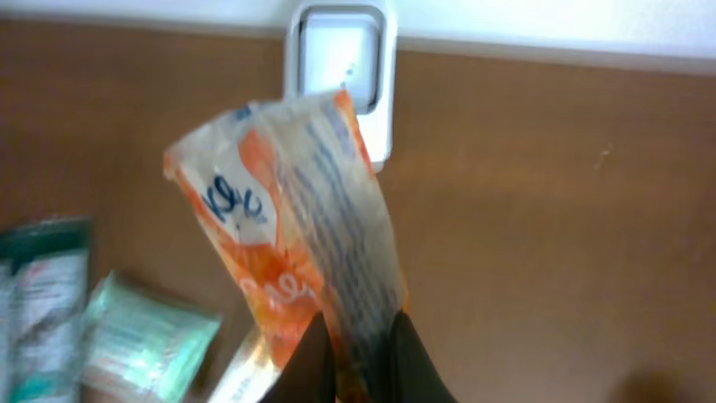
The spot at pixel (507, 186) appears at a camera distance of 33.7 centimetres.
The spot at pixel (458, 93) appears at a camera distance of 35.9 centimetres.
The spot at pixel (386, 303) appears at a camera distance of 8.3 centimetres.
